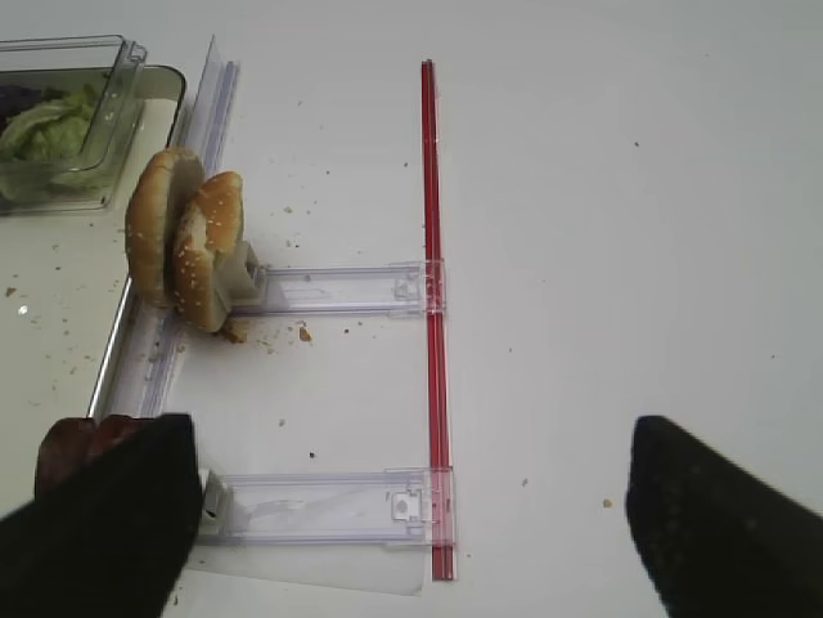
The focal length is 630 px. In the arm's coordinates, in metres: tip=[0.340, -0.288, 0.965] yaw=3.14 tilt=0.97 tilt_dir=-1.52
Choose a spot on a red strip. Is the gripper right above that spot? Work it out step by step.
Red strip: pixel (439, 419)
Spot straight below the gripper: (447, 612)
Offset right in the image ≈ -0.002 m
Offset up in the image ≈ 0.096 m
Image right, in the arm's axes = (cos(yaw), sin(yaw)) = (cos(3.14), sin(3.14)) = (-1.000, 0.002)
Image up, in the arm's axes = (-sin(yaw), cos(yaw)) = (-0.002, -1.000)
Move = offset right · image right + offset up · image up = -0.002 · (-1.000, 0.002) + 0.096 · (-0.002, -1.000) = (0.002, -0.096) m
Target = tip + move = (0.340, -0.288) + (0.002, -0.096) = (0.342, -0.384) m
Distance to move = √(0.002² + (-0.096)²) = 0.096 m
Lined up (within 0.02 m)? 0.096 ≥ 0.02, so no
